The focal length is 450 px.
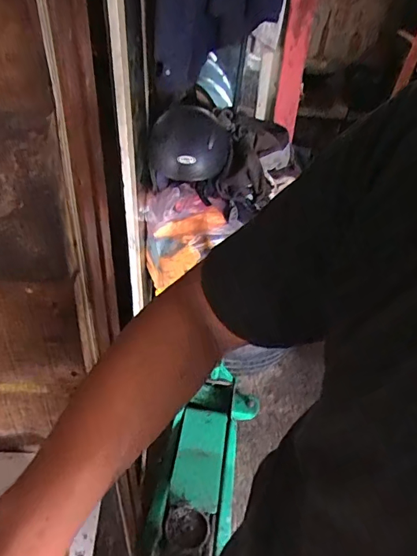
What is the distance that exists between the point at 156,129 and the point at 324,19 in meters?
1.560

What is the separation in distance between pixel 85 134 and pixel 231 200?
0.741 meters

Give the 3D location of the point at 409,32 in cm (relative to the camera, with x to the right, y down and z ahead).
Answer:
(109.0, -133.1, 241.6)

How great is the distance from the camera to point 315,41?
7.732ft

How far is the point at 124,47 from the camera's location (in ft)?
3.436

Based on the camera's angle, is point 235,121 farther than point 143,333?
Yes

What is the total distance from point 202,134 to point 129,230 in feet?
1.075

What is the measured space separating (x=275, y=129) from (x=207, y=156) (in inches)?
16.46

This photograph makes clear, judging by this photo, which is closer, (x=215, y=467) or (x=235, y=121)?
(x=215, y=467)

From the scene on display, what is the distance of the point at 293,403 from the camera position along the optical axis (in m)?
1.570

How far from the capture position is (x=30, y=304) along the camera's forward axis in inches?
19.56

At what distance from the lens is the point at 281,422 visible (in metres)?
1.552

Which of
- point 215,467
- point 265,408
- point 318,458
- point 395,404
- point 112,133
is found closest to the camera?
point 395,404

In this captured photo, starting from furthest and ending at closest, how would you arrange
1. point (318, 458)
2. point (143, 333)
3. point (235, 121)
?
point (235, 121), point (143, 333), point (318, 458)

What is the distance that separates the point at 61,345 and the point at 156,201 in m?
0.858

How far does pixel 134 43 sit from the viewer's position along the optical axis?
115.5 centimetres

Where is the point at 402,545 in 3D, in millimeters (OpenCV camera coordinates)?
(94, 129, 215)

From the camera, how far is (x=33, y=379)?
0.588 metres

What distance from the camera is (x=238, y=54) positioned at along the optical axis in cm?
142.7

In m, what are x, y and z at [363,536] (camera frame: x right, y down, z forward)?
(0.083, 0.137, 0.238)

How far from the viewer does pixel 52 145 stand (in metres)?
0.387

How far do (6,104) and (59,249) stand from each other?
0.502 feet

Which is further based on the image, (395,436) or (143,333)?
(143,333)
